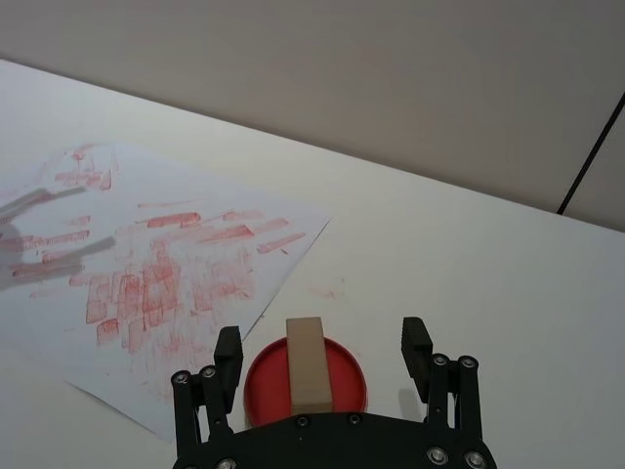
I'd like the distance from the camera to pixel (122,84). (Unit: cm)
50.1

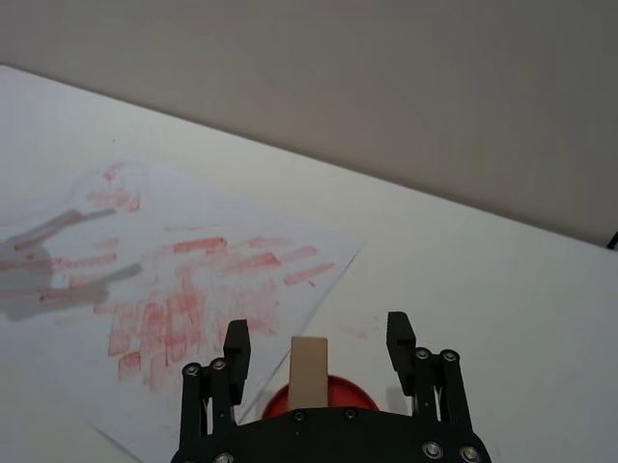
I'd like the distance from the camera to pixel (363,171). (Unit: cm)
40.0

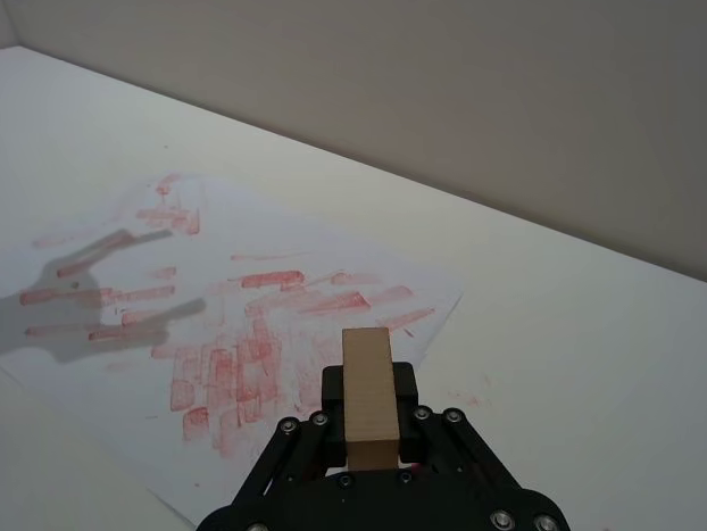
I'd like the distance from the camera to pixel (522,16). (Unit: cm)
28.9

